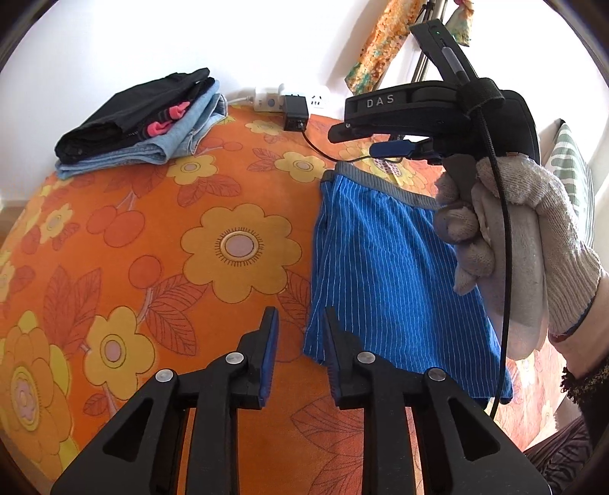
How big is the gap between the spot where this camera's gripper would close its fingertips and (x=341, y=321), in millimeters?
45

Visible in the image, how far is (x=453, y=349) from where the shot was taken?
0.163 metres

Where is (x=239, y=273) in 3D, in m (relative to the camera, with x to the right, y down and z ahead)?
(-0.050, 0.017, 0.185)

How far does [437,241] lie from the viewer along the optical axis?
231 mm

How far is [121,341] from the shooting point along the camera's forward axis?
12.7 cm

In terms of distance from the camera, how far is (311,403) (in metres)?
0.134

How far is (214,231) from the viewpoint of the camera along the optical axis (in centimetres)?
20.6

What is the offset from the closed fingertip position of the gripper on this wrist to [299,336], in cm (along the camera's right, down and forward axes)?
(-0.1, 2.5, 3.3)

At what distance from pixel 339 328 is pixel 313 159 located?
276 mm

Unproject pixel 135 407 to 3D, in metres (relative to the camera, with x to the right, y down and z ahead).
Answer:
(-0.047, 0.044, 0.043)

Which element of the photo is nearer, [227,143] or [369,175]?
[369,175]

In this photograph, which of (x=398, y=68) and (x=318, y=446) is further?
(x=398, y=68)

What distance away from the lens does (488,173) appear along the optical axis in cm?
9.3

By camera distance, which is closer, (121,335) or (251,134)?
(121,335)

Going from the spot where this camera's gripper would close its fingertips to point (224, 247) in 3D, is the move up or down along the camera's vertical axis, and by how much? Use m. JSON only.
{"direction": "up", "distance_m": 0.040}

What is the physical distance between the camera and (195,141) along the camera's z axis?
28.8 centimetres

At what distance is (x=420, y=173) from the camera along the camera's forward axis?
39.1 cm

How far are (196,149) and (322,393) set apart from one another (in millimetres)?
326

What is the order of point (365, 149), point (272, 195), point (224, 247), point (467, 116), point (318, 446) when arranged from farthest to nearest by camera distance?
point (365, 149), point (272, 195), point (224, 247), point (318, 446), point (467, 116)

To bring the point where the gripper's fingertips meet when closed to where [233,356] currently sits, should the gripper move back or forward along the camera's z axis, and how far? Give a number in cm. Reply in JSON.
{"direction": "back", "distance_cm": 5.7}

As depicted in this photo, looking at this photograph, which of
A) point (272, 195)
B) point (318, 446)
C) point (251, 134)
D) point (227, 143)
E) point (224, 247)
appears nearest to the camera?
point (318, 446)

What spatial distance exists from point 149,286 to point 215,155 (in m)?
0.203

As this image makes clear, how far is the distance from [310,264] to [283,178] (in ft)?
0.415

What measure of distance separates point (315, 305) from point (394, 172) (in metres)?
0.298

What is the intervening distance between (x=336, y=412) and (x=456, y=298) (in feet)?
0.520

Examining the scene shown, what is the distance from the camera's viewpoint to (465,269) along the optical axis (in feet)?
0.417

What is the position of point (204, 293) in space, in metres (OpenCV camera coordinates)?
(-0.074, 0.031, 0.169)
